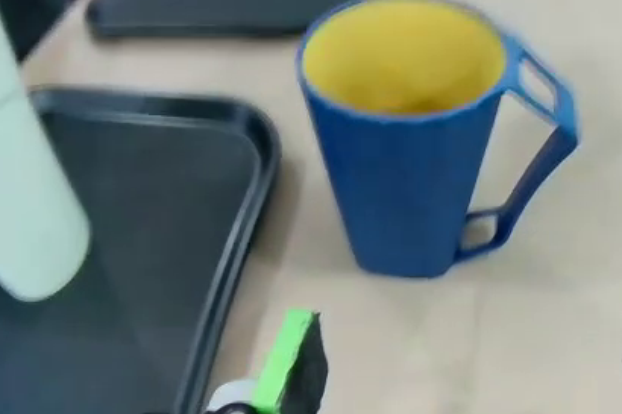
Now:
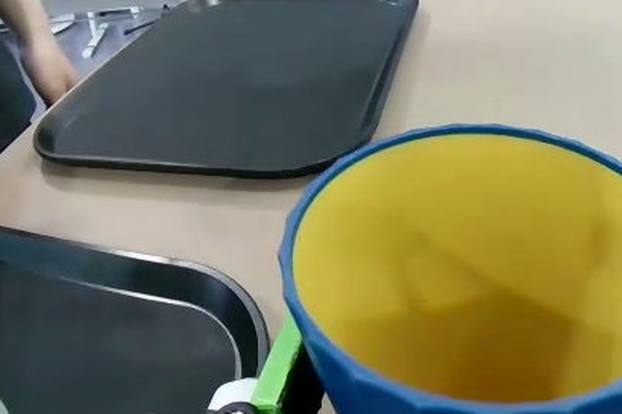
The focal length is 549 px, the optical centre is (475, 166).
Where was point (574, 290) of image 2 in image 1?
[466, 99]
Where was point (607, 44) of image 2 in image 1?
out of view
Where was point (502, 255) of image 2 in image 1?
[426, 77]
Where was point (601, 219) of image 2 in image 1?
[477, 55]
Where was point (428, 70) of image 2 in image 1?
out of view
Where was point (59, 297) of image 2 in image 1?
[121, 133]
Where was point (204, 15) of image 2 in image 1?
out of view
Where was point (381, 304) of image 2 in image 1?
[352, 105]
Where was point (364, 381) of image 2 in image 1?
[334, 117]
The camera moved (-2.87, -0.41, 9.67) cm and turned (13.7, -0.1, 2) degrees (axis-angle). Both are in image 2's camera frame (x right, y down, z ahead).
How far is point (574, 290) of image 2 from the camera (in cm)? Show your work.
In image 1: (466, 99)
Lens distortion: small
Without the rotation = (466, 99) rotated by (-13.7, 0.1, -2) degrees = (467, 231)
Parallax in x = 467 - 574 = -107 px
Pixels from centre = 467 - 475 = -8 px
Depth = (focal length * move right - pixels from centre * move ahead) / parallax = (549 * (-2.87) - (-8) * 9.67) / (-107) = (-1575.63 - (-77.36)) / (-107) = -1498.27 / (-107) = 14.0 cm
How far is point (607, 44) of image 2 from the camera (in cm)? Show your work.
In image 1: out of view, so can't triangulate
Depth: about 49.9 cm
